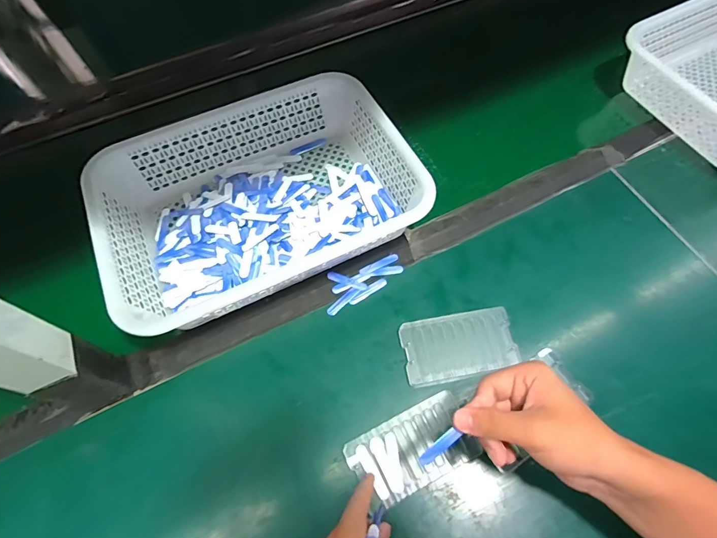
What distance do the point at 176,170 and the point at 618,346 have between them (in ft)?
1.943

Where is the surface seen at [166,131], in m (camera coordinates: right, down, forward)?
(-0.243, -0.175, 0.526)

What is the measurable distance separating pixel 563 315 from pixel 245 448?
0.377m

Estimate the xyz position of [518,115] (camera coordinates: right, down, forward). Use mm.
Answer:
(435, -420, 1077)

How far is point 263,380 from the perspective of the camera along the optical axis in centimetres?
43.5

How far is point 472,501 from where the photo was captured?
0.375 meters

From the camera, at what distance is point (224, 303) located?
1.504 feet

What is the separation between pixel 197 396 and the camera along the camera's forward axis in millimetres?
434

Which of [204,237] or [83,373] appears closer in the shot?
[83,373]

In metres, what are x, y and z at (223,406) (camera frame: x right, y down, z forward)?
(-0.139, 0.142, 0.427)

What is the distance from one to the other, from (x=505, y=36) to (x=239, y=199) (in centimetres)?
84.2

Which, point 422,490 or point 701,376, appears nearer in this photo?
point 422,490

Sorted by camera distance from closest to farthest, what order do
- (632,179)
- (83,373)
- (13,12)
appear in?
(83,373)
(632,179)
(13,12)

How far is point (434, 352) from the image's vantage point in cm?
44.0

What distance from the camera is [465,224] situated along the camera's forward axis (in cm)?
51.8

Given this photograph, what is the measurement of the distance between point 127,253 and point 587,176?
589 millimetres

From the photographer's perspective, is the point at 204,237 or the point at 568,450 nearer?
the point at 568,450

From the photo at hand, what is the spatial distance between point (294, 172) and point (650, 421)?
51.8cm

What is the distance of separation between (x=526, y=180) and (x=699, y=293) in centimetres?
24.7

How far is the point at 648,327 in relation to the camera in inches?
17.99

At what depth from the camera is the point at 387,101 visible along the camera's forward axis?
114.3 centimetres

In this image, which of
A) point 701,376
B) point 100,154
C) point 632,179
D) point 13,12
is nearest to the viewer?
point 701,376

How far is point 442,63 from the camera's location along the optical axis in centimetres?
107.3
